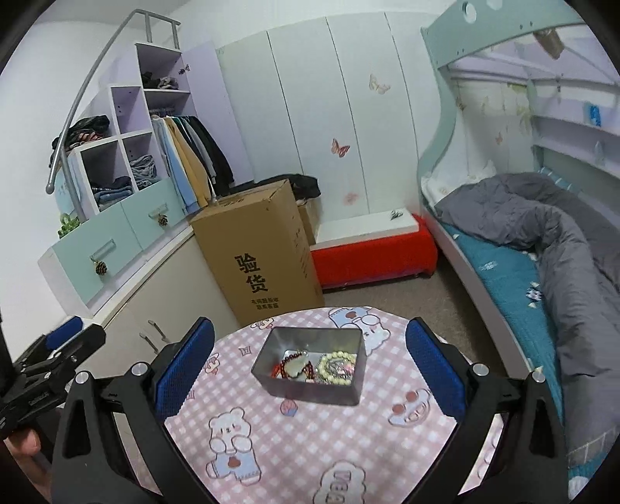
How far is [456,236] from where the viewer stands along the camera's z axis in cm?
103.3

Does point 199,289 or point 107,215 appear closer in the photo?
point 107,215

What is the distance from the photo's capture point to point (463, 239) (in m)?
0.989

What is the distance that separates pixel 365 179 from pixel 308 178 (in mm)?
415

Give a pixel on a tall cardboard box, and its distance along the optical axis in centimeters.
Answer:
[260,260], 106.6 centimeters

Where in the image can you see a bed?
[523,240]

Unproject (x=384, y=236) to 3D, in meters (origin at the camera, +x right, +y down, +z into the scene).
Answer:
(0.443, -0.095, 1.367)

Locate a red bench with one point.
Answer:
[372, 256]

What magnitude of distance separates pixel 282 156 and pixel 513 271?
4.796 feet

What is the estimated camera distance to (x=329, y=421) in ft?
0.866

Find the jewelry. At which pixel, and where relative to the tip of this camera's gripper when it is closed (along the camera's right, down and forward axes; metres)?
[327, 375], offset (0.026, 0.143, 0.191)

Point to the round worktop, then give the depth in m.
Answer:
(310,446), 0.235 m

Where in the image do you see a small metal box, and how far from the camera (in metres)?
(310,392), 0.276 metres

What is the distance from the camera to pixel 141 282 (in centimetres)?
72.1

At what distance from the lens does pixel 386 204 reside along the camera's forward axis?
1.578 meters

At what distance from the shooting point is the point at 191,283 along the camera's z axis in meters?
0.995

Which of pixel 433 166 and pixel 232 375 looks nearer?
pixel 232 375

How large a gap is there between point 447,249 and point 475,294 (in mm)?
371

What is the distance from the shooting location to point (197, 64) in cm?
110.0

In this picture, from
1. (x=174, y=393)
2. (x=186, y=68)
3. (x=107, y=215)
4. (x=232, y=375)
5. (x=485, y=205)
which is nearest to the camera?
(x=174, y=393)

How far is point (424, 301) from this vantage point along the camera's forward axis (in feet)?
4.213

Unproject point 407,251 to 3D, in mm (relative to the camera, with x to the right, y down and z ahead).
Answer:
(582, -11, 1345)

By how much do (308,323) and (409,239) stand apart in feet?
3.486
